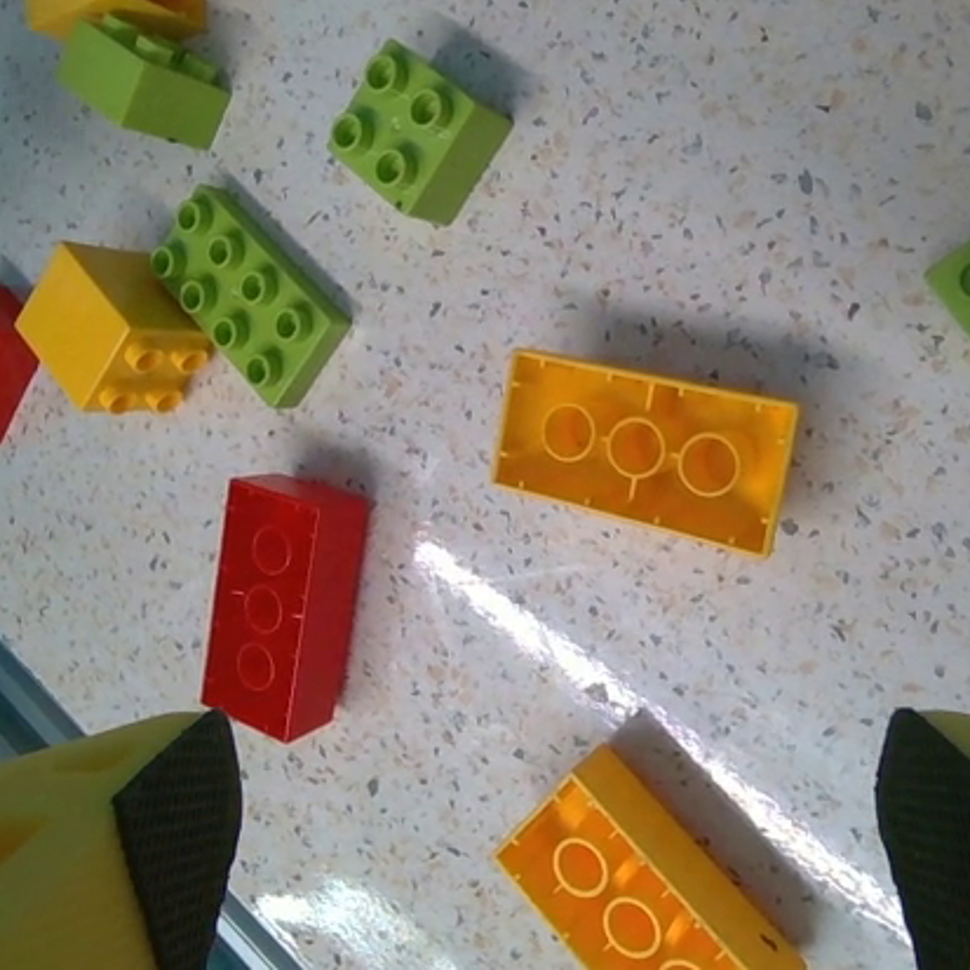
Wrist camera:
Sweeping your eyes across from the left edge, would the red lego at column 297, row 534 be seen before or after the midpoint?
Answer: before
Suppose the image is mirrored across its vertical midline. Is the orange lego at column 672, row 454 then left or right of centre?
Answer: left
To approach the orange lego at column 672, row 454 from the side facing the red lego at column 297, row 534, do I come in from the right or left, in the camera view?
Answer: left
